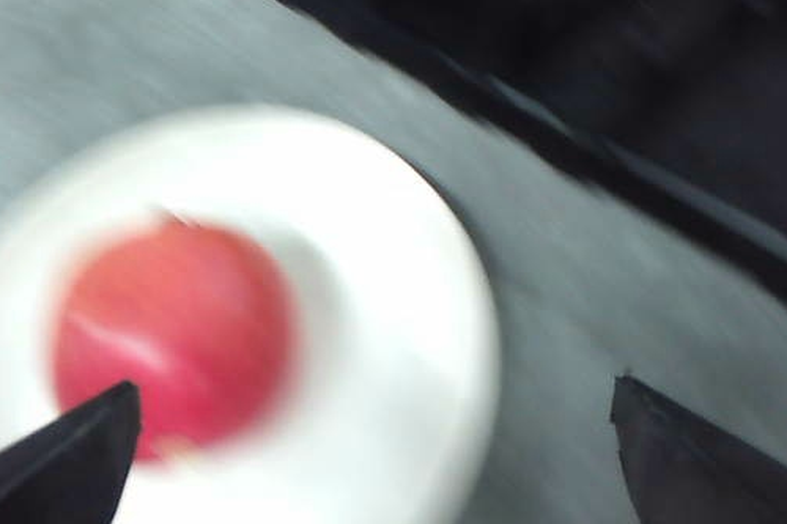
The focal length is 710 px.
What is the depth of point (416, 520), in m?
0.213
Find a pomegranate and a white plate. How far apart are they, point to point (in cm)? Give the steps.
Pomegranate: pixel (180, 309), depth ≈ 19.1 cm
White plate: pixel (317, 513), depth ≈ 22.8 cm
Offset in the image plane ≈ 7.7 cm
Depth offset = 22.8 - 19.1 = 3.7 cm
Straight-line distance = √(offset in the image plane² + depth offset²) = √(7.7² + 3.7²) = 8.5 cm
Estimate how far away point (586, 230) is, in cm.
26.2
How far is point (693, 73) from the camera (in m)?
0.274
